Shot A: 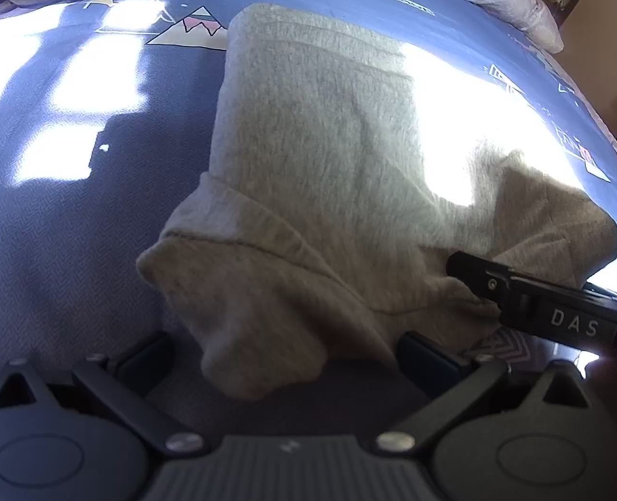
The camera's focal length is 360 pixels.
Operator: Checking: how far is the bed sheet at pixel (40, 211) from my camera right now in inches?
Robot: 5.7 in.
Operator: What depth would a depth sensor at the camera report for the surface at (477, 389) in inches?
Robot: 3.0 in.
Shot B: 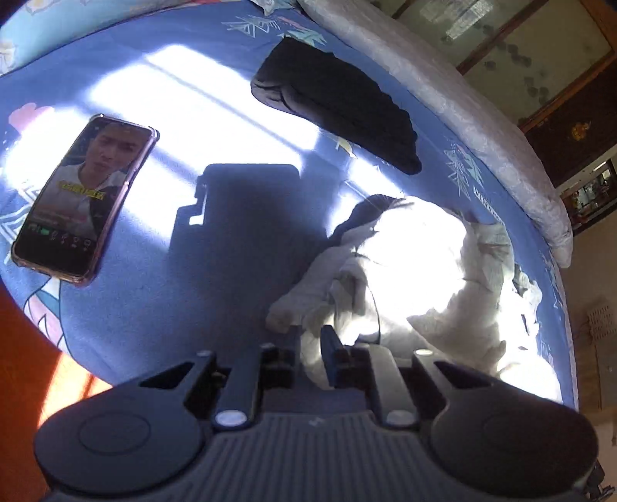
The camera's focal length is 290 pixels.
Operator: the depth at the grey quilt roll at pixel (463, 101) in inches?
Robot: 32.6 in.
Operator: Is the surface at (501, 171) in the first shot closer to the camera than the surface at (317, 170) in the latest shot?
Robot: Yep.
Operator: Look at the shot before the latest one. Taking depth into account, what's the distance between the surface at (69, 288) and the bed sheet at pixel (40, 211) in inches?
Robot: 1.9 in.
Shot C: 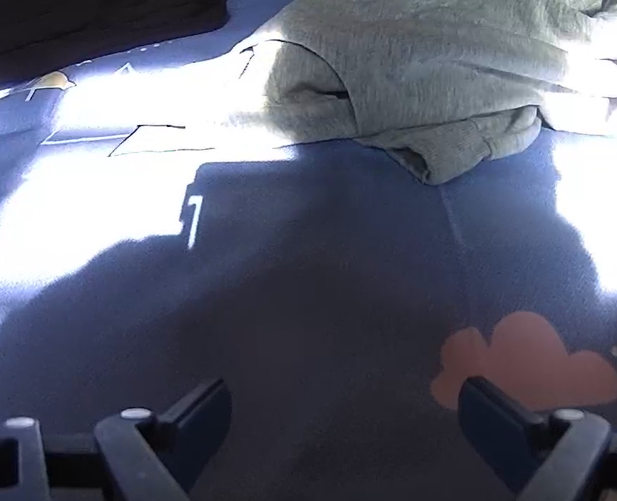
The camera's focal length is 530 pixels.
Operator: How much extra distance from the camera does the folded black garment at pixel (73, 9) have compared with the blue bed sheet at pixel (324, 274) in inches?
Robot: 5.8 in.
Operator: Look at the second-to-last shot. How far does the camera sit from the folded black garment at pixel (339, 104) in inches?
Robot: 14.6 in.
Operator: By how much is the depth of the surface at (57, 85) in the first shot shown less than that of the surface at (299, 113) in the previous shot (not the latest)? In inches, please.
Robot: 6.0 in.
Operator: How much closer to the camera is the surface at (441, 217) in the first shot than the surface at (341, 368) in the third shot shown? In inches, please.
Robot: 1.3 in.
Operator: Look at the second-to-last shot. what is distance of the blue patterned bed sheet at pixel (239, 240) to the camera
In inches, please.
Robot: 9.0 in.
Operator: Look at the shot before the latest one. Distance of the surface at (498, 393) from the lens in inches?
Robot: 2.5 in.
